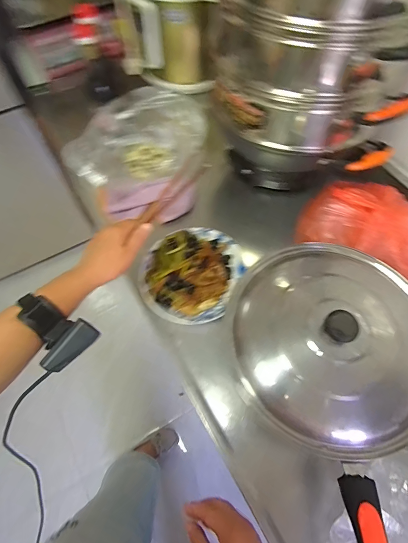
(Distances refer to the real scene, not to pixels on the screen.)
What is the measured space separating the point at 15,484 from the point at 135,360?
22.99 inches

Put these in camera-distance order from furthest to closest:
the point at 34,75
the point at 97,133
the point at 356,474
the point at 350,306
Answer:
the point at 34,75, the point at 97,133, the point at 350,306, the point at 356,474

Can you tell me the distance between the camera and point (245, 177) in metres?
0.72

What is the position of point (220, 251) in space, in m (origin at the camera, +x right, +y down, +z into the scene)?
(0.031, -0.039, 0.602)

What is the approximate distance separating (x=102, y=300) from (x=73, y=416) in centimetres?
48.6

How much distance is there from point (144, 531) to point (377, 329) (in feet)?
2.17

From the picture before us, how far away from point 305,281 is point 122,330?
0.90m

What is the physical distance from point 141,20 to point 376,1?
533 millimetres

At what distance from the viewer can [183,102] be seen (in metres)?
0.68

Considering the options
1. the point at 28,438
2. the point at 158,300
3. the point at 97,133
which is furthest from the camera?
the point at 28,438

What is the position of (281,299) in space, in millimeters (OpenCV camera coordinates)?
(119, 43, 475)

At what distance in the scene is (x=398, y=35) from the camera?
1.294ft

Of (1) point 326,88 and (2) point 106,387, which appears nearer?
(1) point 326,88

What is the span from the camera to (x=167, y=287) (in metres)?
0.56

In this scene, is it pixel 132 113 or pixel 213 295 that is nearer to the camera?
pixel 213 295

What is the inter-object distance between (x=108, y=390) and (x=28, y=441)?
29.2 centimetres

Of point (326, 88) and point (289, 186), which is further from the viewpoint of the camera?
point (289, 186)

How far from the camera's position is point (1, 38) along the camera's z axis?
109.2cm

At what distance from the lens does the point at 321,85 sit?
1.567ft

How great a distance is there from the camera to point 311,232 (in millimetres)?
584

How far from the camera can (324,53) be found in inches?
17.84

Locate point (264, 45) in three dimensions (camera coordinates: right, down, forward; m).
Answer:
(0.091, -0.341, 0.467)

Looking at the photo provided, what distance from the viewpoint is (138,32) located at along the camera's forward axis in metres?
0.74
